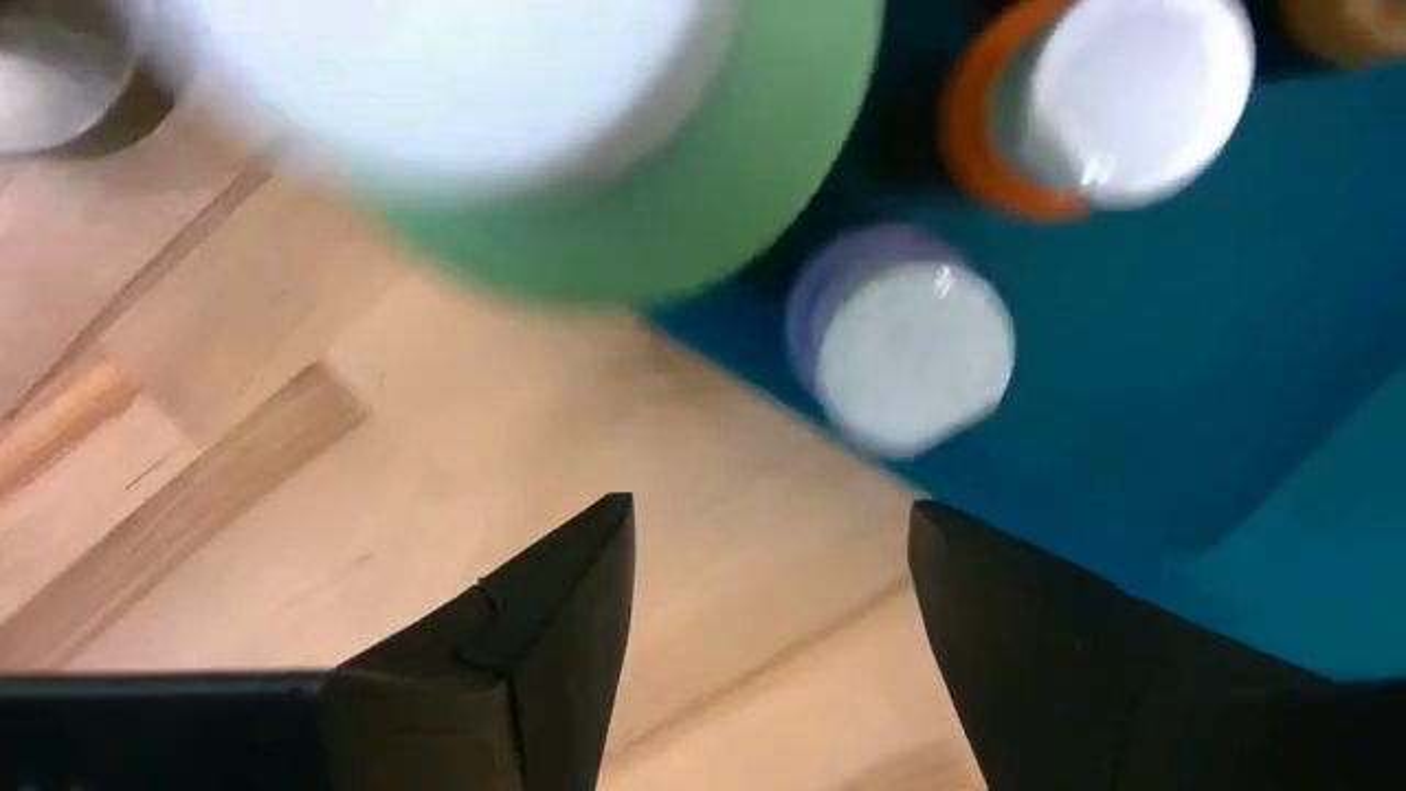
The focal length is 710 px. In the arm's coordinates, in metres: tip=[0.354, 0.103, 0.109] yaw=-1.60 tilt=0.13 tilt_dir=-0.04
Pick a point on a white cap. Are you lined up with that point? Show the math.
White cap: pixel (1139, 80)
Where the gripper would land: (744, 392)
Gap right in the image ≈ 0.043 m
Gap up in the image ≈ 0.062 m
Image right, in the arm's axes = (cos(yaw), sin(yaw)) = (cos(-1.60), sin(-1.60)) = (-0.029, -1.000)
Image up, in the arm's axes = (-sin(yaw), cos(yaw)) = (1.000, -0.029)
Move = gap right · image right + gap up · image up = 0.043 · (-0.029, -1.000) + 0.062 · (1.000, -0.029) = (0.061, -0.045) m
Target = tip + move = (0.354, 0.103) + (0.061, -0.045) = (0.415, 0.058) m
Length of the move = √(0.061² + (-0.045)²) = 0.076 m
Lined up (within 0.02 m)? 0.076 ≥ 0.02, so no
